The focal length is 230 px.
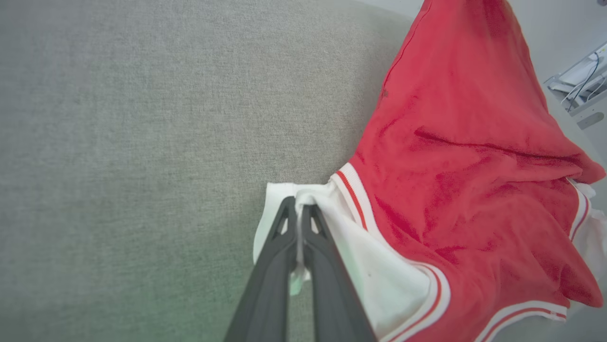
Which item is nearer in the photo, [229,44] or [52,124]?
[52,124]

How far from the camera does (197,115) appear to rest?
155 mm

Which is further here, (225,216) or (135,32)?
(135,32)

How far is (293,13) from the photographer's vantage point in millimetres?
241

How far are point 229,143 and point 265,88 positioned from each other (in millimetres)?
57

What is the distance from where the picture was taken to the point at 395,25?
28.7 centimetres

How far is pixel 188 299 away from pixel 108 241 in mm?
51

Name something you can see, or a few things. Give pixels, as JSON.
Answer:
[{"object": "white cloth", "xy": [361, 266]}]

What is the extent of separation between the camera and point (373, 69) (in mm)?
228

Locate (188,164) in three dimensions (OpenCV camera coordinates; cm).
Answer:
(-7.0, 0.0, 14.0)

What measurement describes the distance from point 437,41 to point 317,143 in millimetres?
157

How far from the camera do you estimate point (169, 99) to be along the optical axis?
15.6 centimetres

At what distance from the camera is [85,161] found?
0.125 metres

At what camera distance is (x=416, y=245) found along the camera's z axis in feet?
0.507

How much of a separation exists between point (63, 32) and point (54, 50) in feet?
0.069

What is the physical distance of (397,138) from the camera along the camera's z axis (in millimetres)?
190

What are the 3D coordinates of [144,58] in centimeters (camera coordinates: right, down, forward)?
(-11.7, -7.8, 16.6)
